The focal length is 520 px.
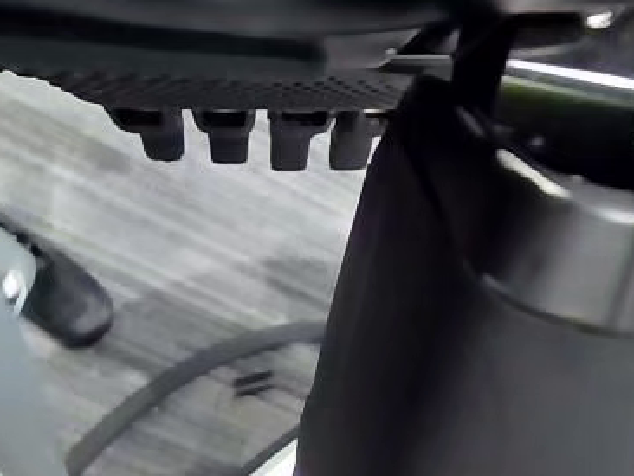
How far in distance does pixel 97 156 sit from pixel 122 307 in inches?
6.94

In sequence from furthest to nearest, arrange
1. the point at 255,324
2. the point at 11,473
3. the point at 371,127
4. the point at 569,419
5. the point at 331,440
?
the point at 255,324 → the point at 11,473 → the point at 371,127 → the point at 331,440 → the point at 569,419

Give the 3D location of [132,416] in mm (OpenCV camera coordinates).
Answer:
(-207, 200, 574)

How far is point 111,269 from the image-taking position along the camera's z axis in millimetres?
572

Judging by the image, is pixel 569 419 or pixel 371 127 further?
pixel 371 127

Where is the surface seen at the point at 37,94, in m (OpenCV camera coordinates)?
(-0.318, -0.163, 0.550)

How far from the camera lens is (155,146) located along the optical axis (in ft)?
0.420

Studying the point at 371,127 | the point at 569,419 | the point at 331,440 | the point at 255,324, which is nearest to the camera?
the point at 569,419

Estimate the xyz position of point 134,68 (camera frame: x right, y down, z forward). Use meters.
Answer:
(-0.025, -0.023, 0.067)

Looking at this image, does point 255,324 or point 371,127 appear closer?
point 371,127

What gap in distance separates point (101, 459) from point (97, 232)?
247mm

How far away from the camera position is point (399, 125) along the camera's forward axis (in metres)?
0.068

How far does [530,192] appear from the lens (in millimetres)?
47

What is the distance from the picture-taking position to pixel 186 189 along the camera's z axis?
61.2cm

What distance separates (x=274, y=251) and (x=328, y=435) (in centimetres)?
58.5

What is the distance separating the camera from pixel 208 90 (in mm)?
82

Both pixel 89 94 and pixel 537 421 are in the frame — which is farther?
pixel 89 94

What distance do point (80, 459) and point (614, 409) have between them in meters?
0.619

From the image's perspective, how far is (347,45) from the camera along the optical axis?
0.198ft

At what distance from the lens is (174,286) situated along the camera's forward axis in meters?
0.599

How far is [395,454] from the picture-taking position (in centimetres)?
5.8

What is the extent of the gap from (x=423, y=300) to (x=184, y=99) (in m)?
0.055

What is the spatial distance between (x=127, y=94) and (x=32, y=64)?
18mm
